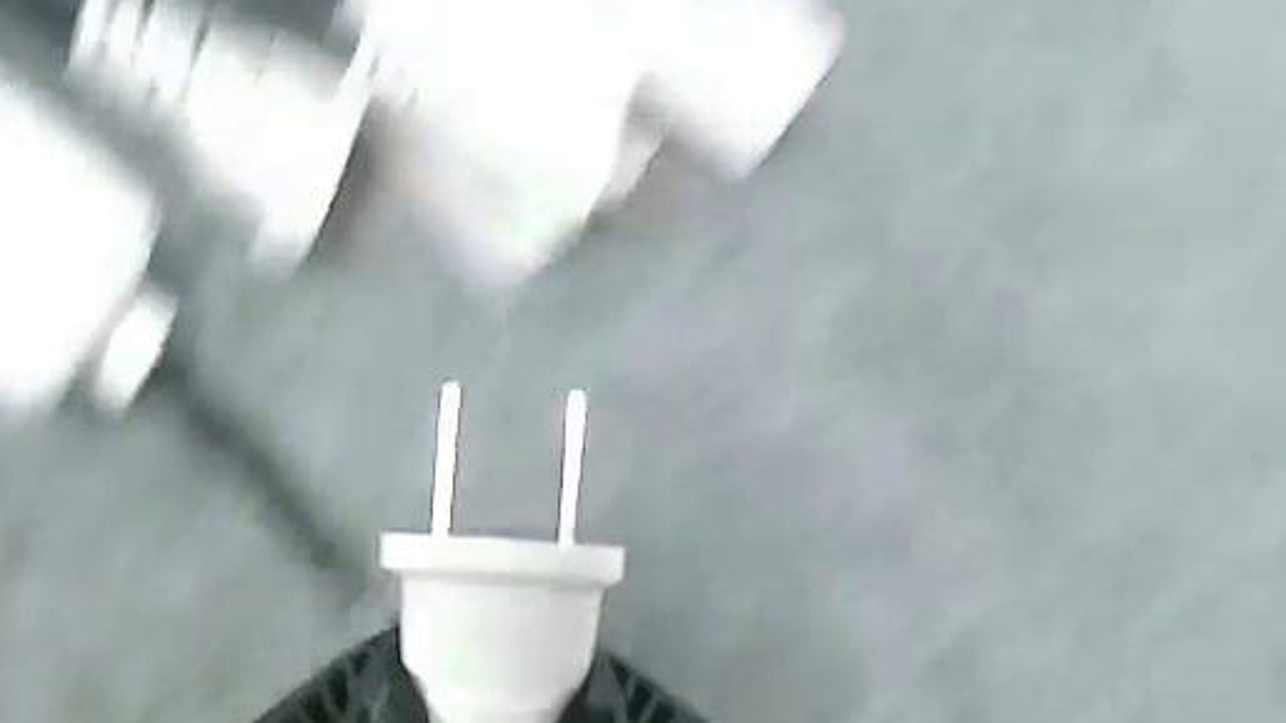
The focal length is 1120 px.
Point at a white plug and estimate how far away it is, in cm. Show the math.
Location: (496, 611)
Endpoints: (404, 666), (596, 632)
Size in the image = √((596 − 404)² + (666 − 632)²) = 195 px
Physical size ≈ 2.1 cm
Distance from the camera = focal length × physical size / size in the image = 1120 × 2.1 / 195 = 12.1 cm
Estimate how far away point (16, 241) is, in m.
0.144
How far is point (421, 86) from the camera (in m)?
0.175
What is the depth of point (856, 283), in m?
0.237
